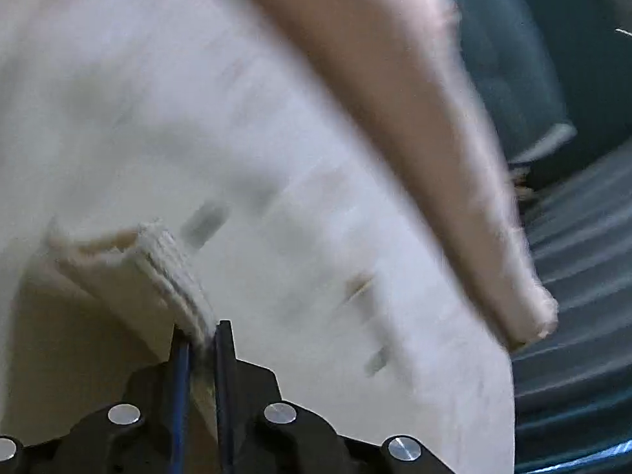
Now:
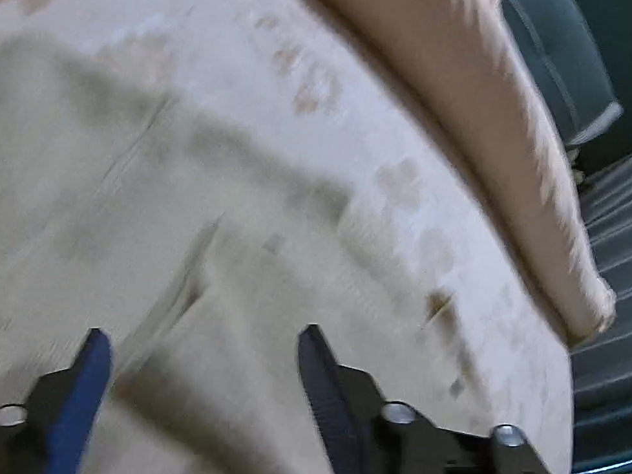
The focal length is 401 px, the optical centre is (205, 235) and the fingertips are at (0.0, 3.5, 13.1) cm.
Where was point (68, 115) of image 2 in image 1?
[51, 108]
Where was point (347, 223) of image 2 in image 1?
[275, 209]
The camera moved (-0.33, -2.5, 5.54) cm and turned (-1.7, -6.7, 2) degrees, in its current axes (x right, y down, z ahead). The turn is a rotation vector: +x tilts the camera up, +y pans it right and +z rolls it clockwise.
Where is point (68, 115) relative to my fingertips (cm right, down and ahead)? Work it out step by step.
Same point in image 1: (51, 108)
Lens distortion: too large to triangulate
Depth ≈ 17.6 cm
Right of the camera ≈ -6.5 cm
Down from the camera ≈ -5.7 cm
Offset = (right, down, depth) − fingertips = (-6.5, -5.7, 17.6) − (0.0, 3.5, 13.1) = (-6.5, -9.2, 4.5) cm
Between the fingers? no
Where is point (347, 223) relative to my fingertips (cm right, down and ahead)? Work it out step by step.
Same point in image 1: (275, 209)
Lens distortion: small
Corrected for the turn = (275, 209) rotated by (1.7, 6.7, -2) degrees = (324, 193)
Shift in y = 193 − 223 = -30 px
Pixels from centre = 193 − 235 = -42 px
Depth = (focal length × move down − pixels from centre × move ahead) / shift = (401 × (-2.5) − (-42) × 5.54) / (-30) = (-1002.5 − (-232.68)) / (-30) = -769.82 / (-30) = 25.7 cm
Right of the camera ≈ 9.4 cm
Down from the camera ≈ -0.8 cm
Offset = (right, down, depth) − fingertips = (9.4, -0.8, 25.7) − (0.0, 3.5, 13.1) = (9.4, -4.3, 12.6) cm
Between the fingers? no
